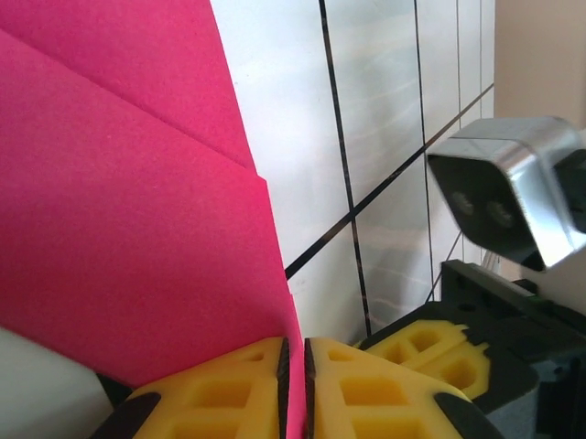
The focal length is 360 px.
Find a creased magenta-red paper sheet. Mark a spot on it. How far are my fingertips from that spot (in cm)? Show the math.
Where the fingertips would meet: pixel (296, 353), depth ≈ 9.4 cm
Creased magenta-red paper sheet: pixel (141, 269), depth ≈ 6.6 cm
Forward = object depth − fingertip depth = 6.6 − 9.4 = -2.8 cm
Right of the fingertips ≈ -2.9 cm
Down from the fingertips ≈ -2.5 cm
Distance = √(forward² + right² + down²) = √((-2.8)² + (-2.9)² + (-2.5)²) = 4.7 cm
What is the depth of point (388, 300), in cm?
18.3
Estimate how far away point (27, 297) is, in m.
0.054
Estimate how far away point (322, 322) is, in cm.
13.0
